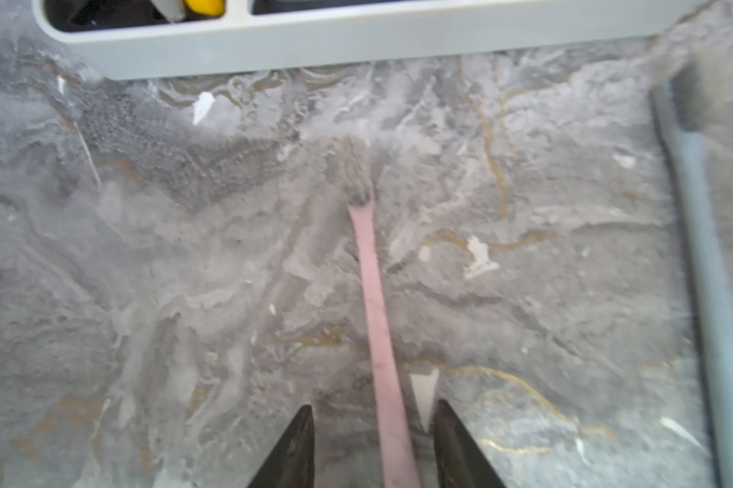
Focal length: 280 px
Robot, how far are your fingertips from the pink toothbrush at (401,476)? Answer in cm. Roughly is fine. 2
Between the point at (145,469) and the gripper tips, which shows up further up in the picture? the gripper tips
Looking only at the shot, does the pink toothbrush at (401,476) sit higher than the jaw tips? no
